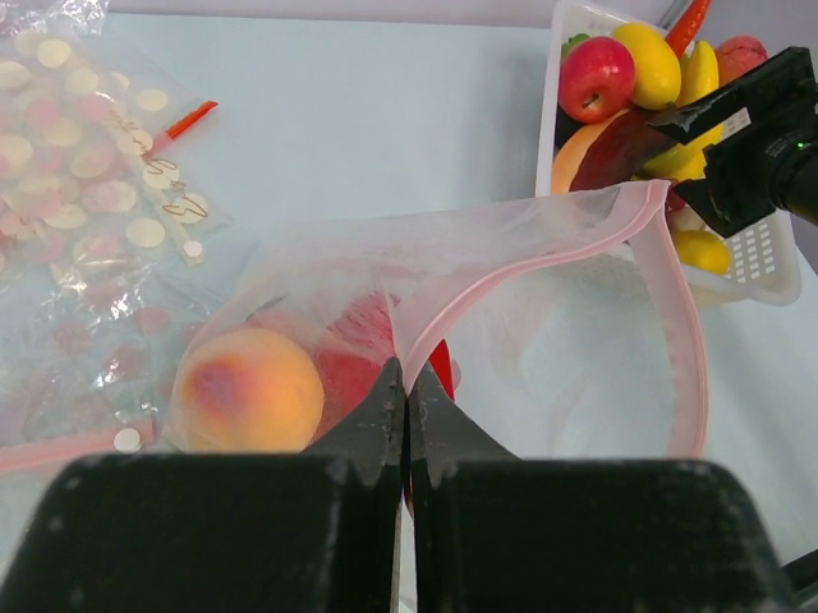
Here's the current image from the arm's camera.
Measured across, the food at pixel (x=597, y=73) comes to 8 centimeters.
A straight line from the food at pixel (x=597, y=73) to the red pepper at pixel (x=680, y=37) would be 15 centimeters long.
Looking through the camera, the red pepper at pixel (x=680, y=37) is about 56 centimeters away.
